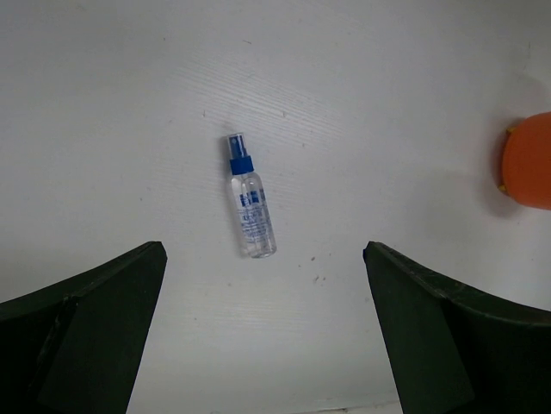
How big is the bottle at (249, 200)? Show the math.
Actual span ~ 13.2 cm
Edges: (235, 133), (262, 257)
Span in the image = sqrt((262 - 235)**2 + (257 - 133)**2) = 127 px
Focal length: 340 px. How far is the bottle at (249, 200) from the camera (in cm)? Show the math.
Distance = focal length * actual span / span in the image = 340 * 13.2 / 127 = 35.3 cm
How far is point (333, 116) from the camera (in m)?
0.40
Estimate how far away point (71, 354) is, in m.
0.08
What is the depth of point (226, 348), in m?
0.38
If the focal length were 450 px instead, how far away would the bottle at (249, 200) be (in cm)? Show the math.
Distance = focal length * actual span / span in the image = 450 * 13.2 / 127 = 46.8 cm
